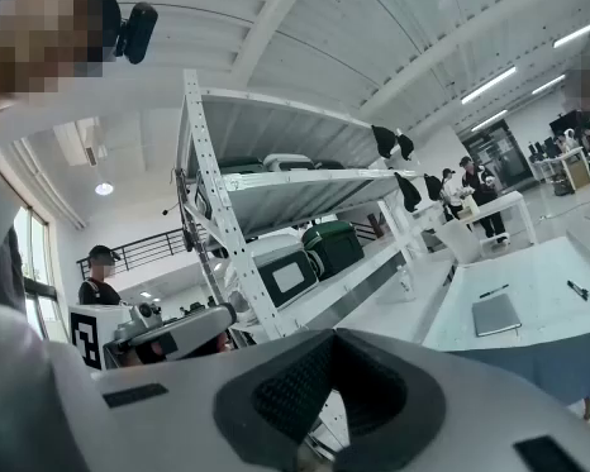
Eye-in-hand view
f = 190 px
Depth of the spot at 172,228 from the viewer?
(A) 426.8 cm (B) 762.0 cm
A
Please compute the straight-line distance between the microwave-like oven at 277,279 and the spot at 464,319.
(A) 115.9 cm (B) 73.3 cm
B
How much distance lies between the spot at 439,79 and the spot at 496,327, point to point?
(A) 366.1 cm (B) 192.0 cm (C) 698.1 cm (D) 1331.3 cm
A
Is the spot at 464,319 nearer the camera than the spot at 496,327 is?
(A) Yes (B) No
B
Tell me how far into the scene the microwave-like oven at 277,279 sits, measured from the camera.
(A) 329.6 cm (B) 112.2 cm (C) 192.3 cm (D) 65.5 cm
D
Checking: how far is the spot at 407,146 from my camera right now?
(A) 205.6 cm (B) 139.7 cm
B
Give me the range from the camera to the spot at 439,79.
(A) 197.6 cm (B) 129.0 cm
A
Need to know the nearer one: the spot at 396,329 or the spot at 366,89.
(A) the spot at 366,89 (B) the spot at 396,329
B
